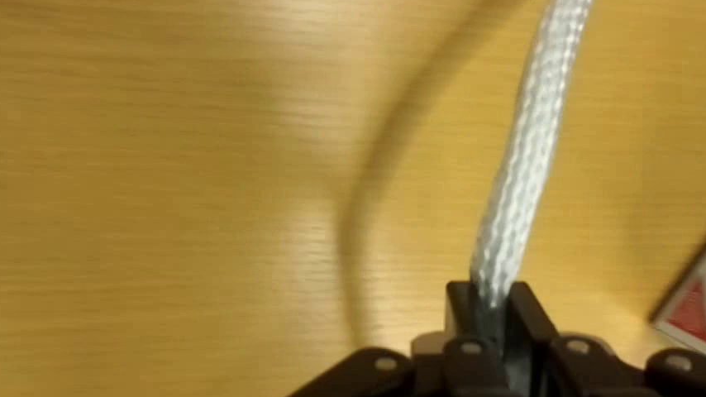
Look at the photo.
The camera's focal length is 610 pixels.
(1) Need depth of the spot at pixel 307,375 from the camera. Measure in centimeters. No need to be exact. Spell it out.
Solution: twenty-seven centimetres
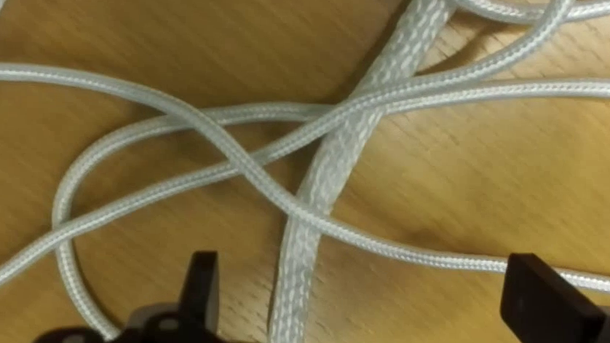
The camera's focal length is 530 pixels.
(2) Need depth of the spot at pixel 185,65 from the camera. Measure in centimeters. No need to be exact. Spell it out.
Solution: nineteen centimetres
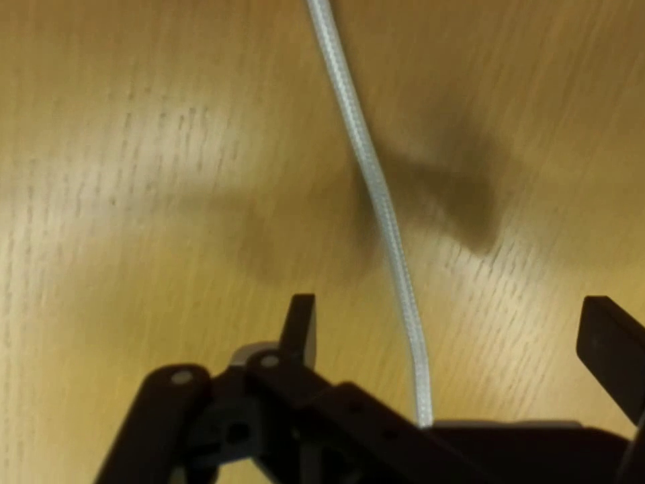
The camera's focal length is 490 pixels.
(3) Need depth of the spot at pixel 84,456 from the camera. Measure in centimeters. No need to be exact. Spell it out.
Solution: twenty-one centimetres
